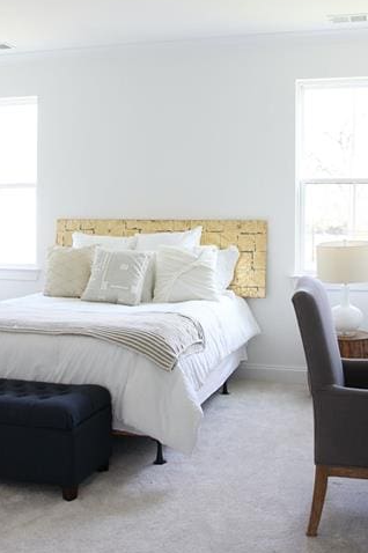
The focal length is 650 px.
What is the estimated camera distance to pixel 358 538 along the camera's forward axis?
2.62 metres

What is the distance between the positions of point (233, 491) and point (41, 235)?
3.52 m

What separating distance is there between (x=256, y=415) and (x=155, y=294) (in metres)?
1.08

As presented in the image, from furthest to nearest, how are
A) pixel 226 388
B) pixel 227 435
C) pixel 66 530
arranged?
1. pixel 226 388
2. pixel 227 435
3. pixel 66 530

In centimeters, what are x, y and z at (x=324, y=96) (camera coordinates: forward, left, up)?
(515, -113, 144)

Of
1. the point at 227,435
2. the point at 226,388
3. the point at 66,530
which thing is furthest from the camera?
the point at 226,388

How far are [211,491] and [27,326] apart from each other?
4.21 feet

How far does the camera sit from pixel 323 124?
204 inches

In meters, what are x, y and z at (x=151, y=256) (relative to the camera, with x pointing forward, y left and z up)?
(4.73, 0.24, 0.15)

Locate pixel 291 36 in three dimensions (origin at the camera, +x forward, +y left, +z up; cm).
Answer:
(504, -84, 189)

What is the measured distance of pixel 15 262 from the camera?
6139mm

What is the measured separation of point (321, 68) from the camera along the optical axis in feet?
16.5

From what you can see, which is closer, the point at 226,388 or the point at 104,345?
the point at 104,345

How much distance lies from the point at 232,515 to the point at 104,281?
2.09 metres

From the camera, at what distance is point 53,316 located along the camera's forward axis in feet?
12.4

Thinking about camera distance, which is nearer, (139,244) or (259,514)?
(259,514)

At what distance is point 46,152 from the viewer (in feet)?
19.2

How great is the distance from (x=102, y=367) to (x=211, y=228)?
7.32 feet

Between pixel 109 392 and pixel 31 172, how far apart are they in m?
3.33

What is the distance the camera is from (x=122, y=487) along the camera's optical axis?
3.15m

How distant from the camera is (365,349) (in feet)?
14.2

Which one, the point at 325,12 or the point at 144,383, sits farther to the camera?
the point at 325,12

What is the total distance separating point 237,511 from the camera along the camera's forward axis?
9.45ft
